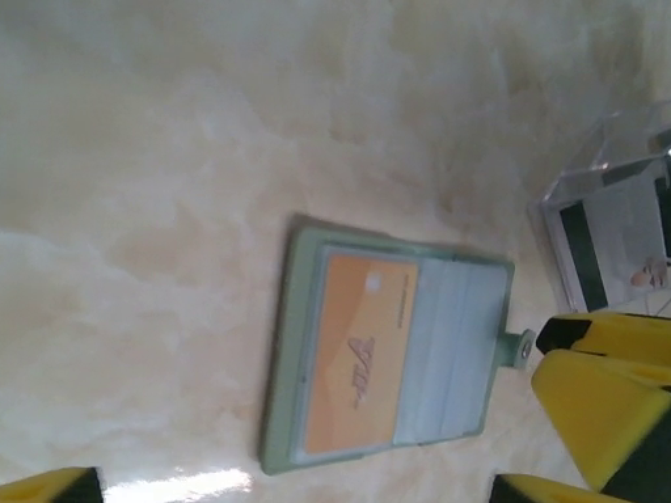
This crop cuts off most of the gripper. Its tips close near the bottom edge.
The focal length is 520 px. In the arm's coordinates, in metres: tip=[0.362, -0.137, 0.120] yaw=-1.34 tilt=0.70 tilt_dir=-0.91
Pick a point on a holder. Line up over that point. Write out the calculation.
Holder: at (405, 363)
Where the gripper would land: (111, 364)
Offset right in the image ≈ 0.135 m
Offset up in the image ≈ -0.019 m
Image right, in the arm's axes = (cos(yaw), sin(yaw)) = (cos(-1.34), sin(-1.34)) = (0.229, -0.973)
Image up, in the arm's axes = (-sin(yaw), cos(yaw)) = (0.973, 0.229)
Move = offset right × image right + offset up × image up = 0.135 × (0.229, -0.973) + (-0.019) × (0.973, 0.229) = (0.012, -0.136) m
Target = tip + move = (0.362, -0.137) + (0.012, -0.136) = (0.374, -0.273) m
Distance to move = √(0.012² + (-0.136)²) = 0.137 m
Already lined up (within 0.02 m)? 0.137 ≥ 0.02, so no
